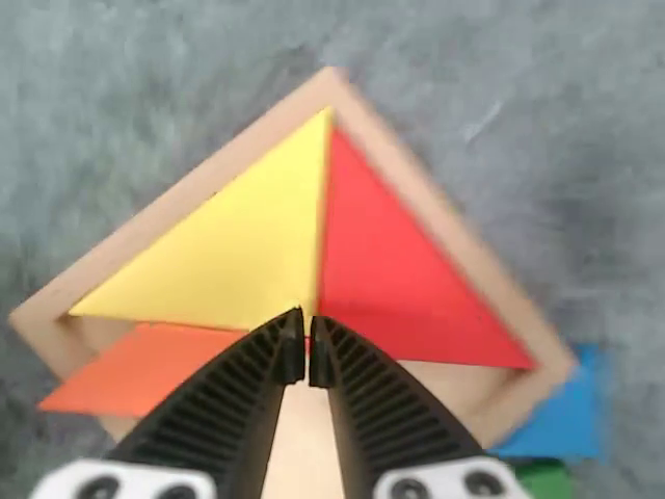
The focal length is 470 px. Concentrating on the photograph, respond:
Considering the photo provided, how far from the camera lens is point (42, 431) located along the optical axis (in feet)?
0.48

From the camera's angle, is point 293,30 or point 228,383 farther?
point 293,30

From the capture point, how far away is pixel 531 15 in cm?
15.2

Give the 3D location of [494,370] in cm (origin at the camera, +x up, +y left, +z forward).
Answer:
(-4.0, -5.3, 15.1)

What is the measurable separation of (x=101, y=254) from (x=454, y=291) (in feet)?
0.35

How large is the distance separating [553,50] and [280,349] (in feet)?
0.42

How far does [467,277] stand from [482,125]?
49 mm

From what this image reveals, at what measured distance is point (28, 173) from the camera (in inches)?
5.77

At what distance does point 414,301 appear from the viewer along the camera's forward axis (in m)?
0.14

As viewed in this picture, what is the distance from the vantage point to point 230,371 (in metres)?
0.10

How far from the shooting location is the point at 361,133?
0.14 meters

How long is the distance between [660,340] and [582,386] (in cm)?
3.4

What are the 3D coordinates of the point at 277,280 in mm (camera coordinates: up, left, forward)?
(-11, 15, 141)

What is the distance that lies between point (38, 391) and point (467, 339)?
0.435ft

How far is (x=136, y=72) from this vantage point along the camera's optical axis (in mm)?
149

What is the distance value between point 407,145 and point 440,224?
2.8 cm

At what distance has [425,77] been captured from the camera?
0.15 metres

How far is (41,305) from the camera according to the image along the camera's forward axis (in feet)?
0.45

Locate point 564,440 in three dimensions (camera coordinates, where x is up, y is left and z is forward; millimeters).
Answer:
(-62, -75, 149)

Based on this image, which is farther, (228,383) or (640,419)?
(640,419)
